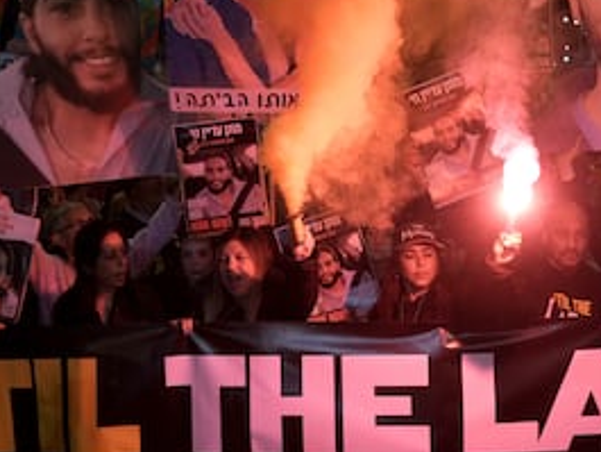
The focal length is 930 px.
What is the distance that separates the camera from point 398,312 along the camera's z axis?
4.61m

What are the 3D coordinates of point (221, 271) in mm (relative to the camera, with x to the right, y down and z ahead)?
(-415, 233, 4880)

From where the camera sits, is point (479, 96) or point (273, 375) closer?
point (273, 375)

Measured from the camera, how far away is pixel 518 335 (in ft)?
13.1

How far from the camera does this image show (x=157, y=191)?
241 inches

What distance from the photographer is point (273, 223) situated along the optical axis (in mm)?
5050

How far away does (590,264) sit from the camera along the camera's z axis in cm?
483

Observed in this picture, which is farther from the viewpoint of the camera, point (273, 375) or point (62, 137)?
point (62, 137)

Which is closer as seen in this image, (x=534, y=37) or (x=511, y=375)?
(x=511, y=375)

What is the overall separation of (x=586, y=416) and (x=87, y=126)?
3.04m

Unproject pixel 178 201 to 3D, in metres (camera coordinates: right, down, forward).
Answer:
(-0.75, -0.15, 5.69)

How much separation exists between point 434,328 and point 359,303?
95cm

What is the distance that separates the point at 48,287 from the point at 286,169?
146 cm

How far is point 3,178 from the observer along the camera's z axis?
16.7ft

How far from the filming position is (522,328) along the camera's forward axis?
161 inches

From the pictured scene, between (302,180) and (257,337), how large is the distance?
4.51ft

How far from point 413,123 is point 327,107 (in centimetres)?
55

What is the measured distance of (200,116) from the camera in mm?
5150

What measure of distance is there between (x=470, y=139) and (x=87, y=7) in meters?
2.26

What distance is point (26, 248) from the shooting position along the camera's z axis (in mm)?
4429

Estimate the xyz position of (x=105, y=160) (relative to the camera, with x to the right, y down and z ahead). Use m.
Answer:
(-1.11, -0.37, 5.26)
